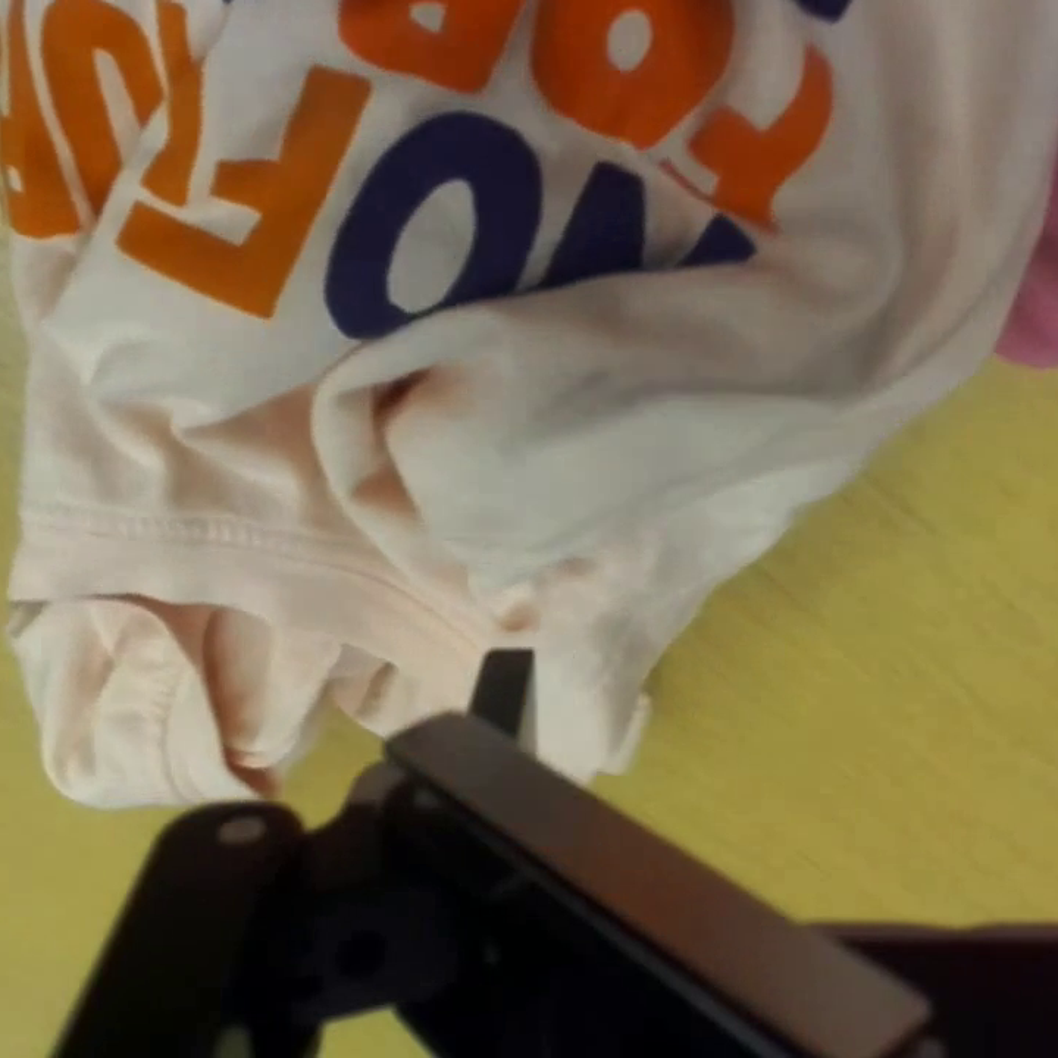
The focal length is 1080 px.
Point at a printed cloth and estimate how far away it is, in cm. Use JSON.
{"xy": [563, 384], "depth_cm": 16.7}
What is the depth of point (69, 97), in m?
0.18
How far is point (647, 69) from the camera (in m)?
0.15
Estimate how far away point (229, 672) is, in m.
0.25
